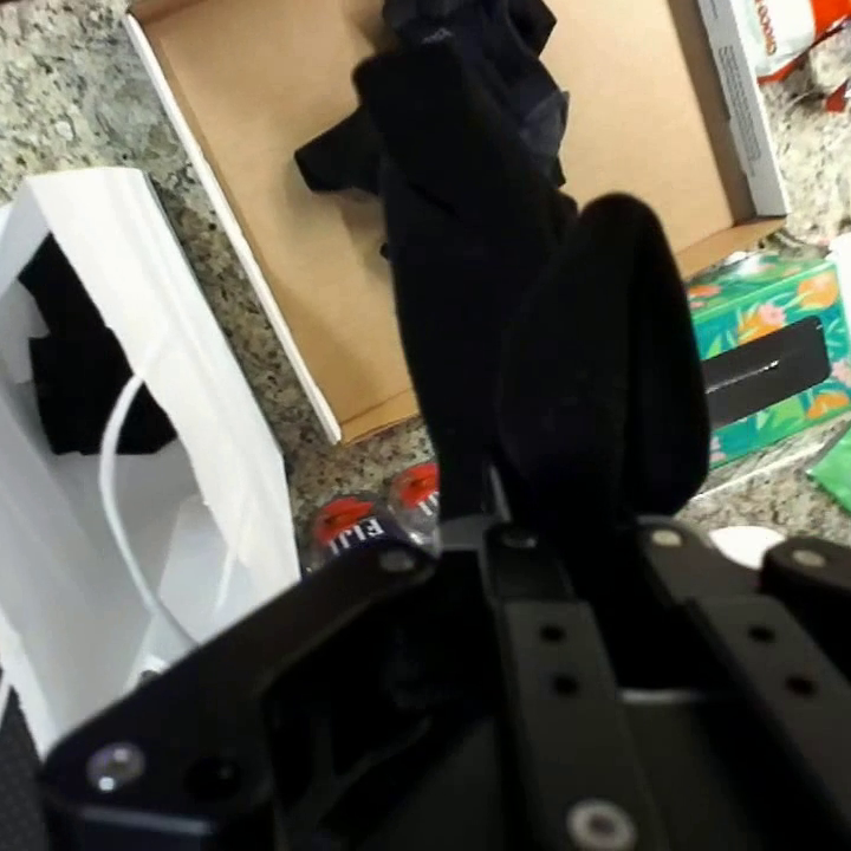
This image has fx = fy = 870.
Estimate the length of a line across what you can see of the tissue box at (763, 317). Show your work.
Actual size ≈ 15.0 cm
Endpoints: (751, 254), (787, 436)
Apparent size = √((787 - 751)² + (436 - 254)²) = 186 px
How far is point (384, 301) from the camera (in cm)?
65.9
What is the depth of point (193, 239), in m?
0.618
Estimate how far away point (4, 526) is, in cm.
40.4
